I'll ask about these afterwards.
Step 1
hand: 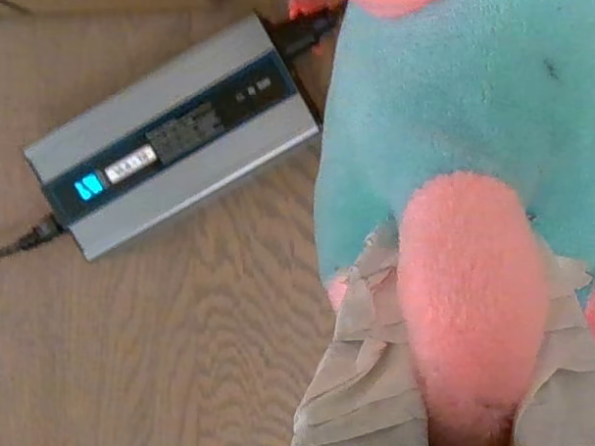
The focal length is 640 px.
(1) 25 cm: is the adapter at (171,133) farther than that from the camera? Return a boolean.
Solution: true
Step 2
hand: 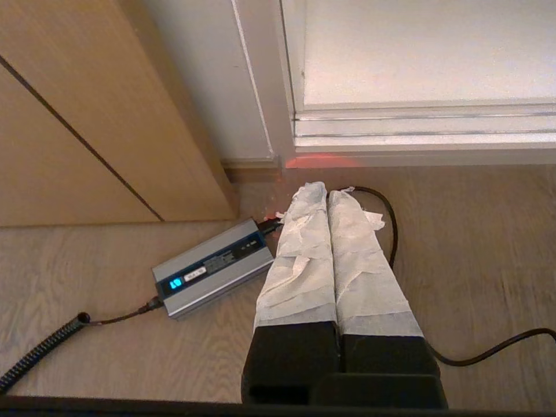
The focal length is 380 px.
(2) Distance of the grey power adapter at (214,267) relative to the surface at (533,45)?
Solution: 84.2 cm
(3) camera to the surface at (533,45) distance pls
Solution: 81.9 cm
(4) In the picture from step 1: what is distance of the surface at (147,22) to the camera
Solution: 57.9 cm
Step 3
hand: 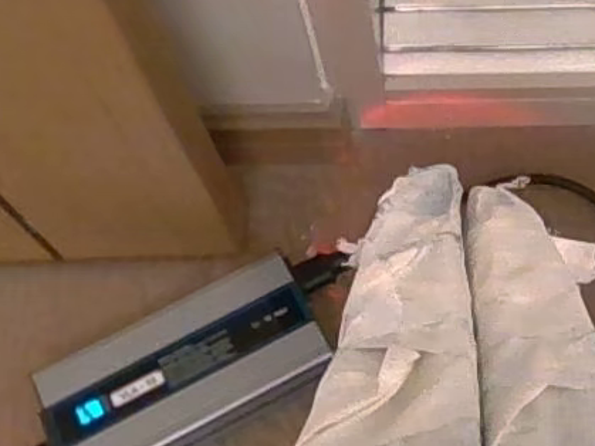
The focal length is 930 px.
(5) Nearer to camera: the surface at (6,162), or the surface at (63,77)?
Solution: the surface at (63,77)
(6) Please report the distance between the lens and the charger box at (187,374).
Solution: 72.6 cm
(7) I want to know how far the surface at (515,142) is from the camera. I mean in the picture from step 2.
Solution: 74.0 cm
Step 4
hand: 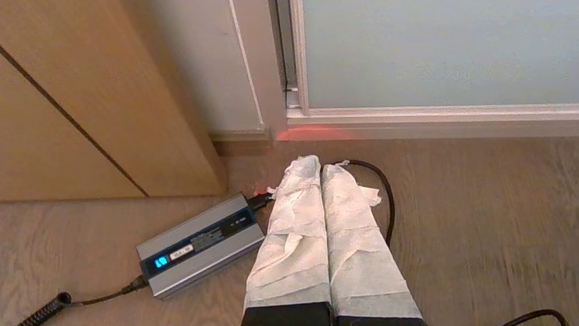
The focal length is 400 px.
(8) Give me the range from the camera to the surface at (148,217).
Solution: 79.8 cm
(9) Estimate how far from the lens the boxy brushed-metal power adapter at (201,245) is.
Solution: 70.8 cm
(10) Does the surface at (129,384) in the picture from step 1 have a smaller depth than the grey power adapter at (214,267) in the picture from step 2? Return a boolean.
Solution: true
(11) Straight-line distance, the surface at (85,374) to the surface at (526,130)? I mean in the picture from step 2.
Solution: 99.3 cm
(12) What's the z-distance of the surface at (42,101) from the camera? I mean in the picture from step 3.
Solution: 59.3 cm
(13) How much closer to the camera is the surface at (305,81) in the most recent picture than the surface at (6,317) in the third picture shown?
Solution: 10.9 cm
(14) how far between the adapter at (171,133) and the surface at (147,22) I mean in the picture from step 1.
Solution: 11.5 cm
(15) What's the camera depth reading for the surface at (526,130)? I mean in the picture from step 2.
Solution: 74.4 cm
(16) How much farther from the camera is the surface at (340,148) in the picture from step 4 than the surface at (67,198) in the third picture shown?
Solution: 12.7 cm
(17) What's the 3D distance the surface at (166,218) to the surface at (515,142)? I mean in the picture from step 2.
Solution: 73.0 cm
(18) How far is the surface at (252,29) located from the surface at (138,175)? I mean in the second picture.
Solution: 30.0 cm
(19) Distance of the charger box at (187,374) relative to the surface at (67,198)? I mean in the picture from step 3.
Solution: 16.3 cm
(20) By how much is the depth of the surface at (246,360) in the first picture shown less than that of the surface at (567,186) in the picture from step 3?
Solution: 21.0 cm
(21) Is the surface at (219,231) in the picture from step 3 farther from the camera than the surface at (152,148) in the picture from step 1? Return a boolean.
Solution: true
